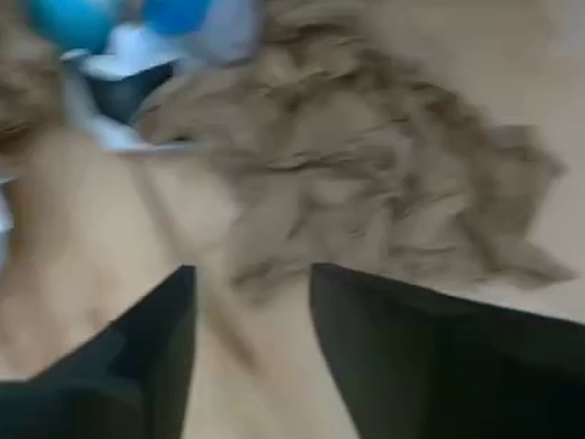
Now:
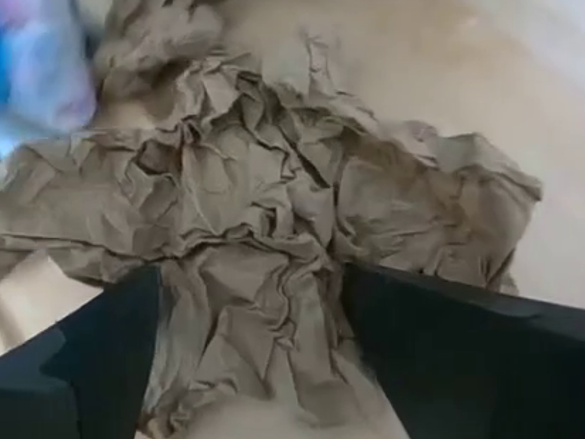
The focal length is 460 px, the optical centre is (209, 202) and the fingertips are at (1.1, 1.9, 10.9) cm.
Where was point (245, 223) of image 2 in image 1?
[345, 152]
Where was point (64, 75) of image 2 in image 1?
[243, 22]
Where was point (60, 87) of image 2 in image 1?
[238, 30]
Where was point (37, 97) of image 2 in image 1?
[219, 34]
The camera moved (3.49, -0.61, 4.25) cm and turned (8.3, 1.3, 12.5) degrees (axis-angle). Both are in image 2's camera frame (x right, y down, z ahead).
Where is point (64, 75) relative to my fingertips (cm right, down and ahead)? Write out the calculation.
Same point in image 1: (243, 22)
Lens distortion: small
With the camera's turn undone = (243, 22) rotated by (-8.3, -1.3, -12.5) degrees = (200, 93)
Parallax in x = 200 − 64 = 136 px
Pixels from centre = 200 − 209 = -9 px
Depth = (focal length × move right − pixels from centre × move ahead) / parallax = (460 × 3.49 − (-9) × 4.25) / 136 = (1605.4 − (-38.25)) / 136 = 1643.65 / 136 = 12.1 cm
Right of the camera = (x − centre x) × depth / focal length = (64 − 209) × 12.1 / 460 = -3.8 cm
Down from the camera = (y − centre y) × depth / focal length = (75 − 202) × 12.1 / 460 = -3.3 cm
From the fingertips = (right, down, depth) − fingertips = (-3.8, -3.3, 12.1) − (1.1, 1.9, 10.9) = (-4.9, -5.2, 1.2) cm
Between the fingers? no
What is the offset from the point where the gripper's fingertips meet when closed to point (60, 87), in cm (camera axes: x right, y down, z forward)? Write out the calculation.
Same point in image 1: (238, 30)
Lens distortion: small
With the camera's turn undone = (238, 30) rotated by (-8.3, -1.3, -12.5) degrees = (197, 101)
Parallax in x = 197 − 60 = 137 px
Pixels from centre = 197 − 209 = -12 px
Depth = (focal length × move right − pixels from centre × move ahead) / parallax = (460 × 3.49 − (-12) × 4.25) / 137 = (1605.4 − (-51)) / 137 = 1656.4 / 137 = 12.1 cm
Right of the camera = (x − centre x) × depth / focal length = (60 − 209) × 12.1 / 460 = -3.9 cm
Down from the camera = (y − centre y) × depth / focal length = (87 − 202) × 12.1 / 460 = -3.0 cm
From the fingertips = (right, down, depth) − fingertips = (-3.9, -3.0, 12.1) − (1.1, 1.9, 10.9) = (-5.0, -4.9, 1.2) cm
Between the fingers? no
